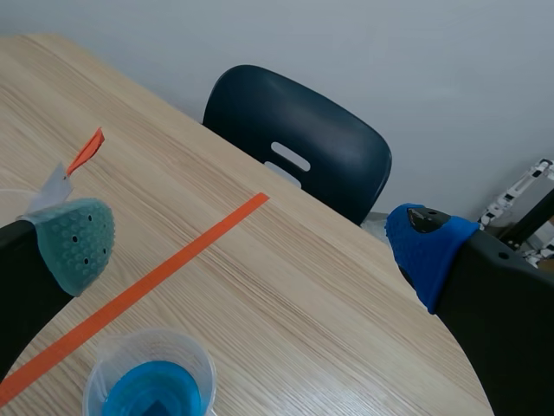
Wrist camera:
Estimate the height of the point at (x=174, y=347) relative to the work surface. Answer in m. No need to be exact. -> Roughly 0.07 meters
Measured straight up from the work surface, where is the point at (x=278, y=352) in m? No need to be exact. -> Roughly 0.00 meters
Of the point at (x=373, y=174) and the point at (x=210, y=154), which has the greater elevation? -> The point at (x=373, y=174)
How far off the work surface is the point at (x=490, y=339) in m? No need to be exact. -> Roughly 0.32 meters
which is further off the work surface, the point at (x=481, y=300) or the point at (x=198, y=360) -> The point at (x=481, y=300)
